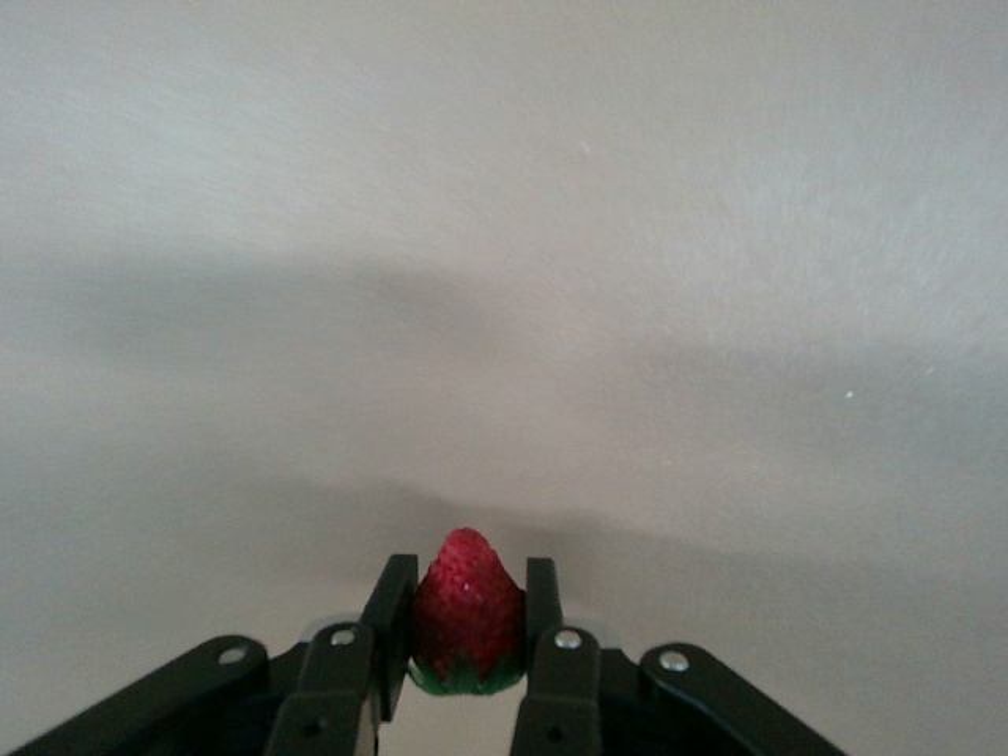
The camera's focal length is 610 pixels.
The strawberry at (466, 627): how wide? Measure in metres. Roughly 0.026 m.
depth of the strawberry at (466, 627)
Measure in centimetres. 13.1 cm or so.
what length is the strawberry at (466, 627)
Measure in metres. I'd guess 0.037 m.
